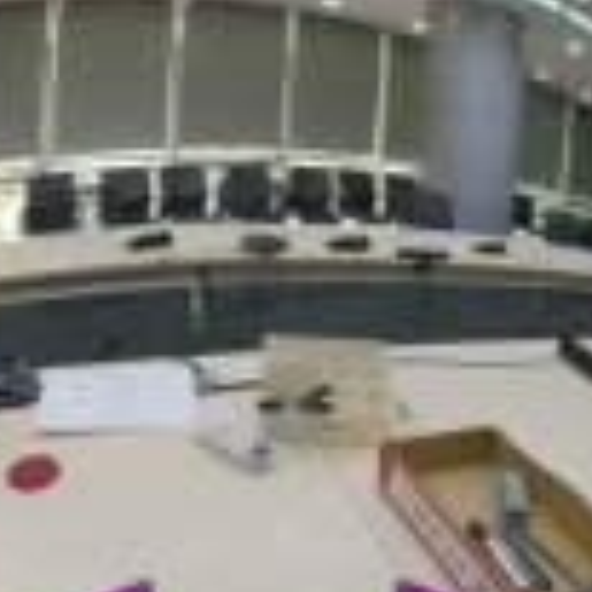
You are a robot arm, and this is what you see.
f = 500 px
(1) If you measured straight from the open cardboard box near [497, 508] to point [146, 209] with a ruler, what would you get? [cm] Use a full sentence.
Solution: The open cardboard box near [497, 508] and point [146, 209] are 461.7cm apart.
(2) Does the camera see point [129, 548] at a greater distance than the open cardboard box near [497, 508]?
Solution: no
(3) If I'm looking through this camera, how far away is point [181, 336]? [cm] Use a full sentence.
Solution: From where the picture was taken, point [181, 336] is about 250.6cm away.
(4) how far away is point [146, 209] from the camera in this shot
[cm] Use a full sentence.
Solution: The depth of point [146, 209] is 475.5cm.
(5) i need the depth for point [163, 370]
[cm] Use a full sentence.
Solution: The estimated depth of point [163, 370] from the camera is 98.6cm.
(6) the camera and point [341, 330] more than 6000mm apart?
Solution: no
